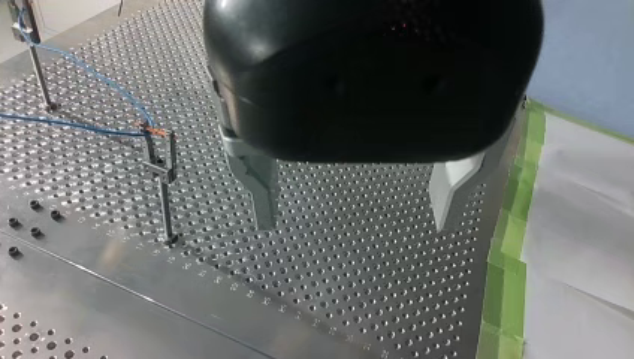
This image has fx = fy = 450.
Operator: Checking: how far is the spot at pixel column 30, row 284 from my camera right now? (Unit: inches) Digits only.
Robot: 18.5
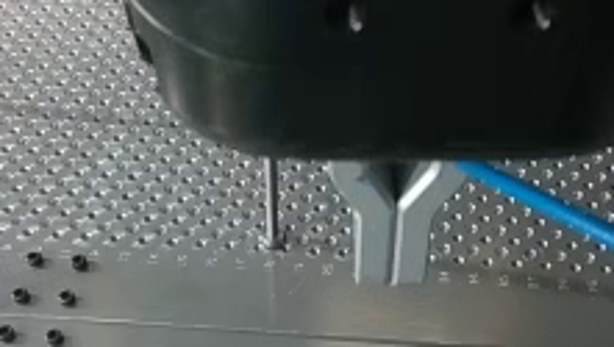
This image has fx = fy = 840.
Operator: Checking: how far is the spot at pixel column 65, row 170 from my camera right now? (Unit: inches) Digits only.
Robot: 25.1
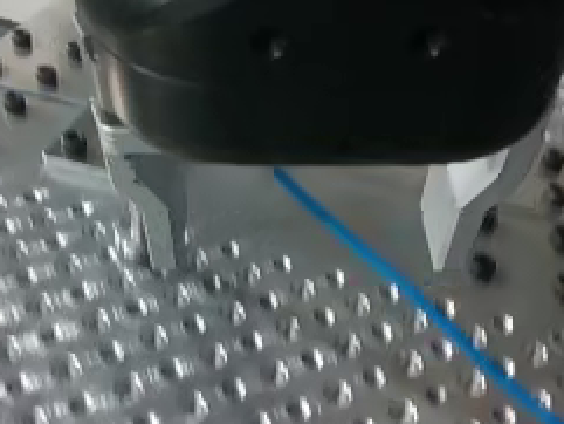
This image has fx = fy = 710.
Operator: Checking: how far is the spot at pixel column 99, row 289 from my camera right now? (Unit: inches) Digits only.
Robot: 9.4
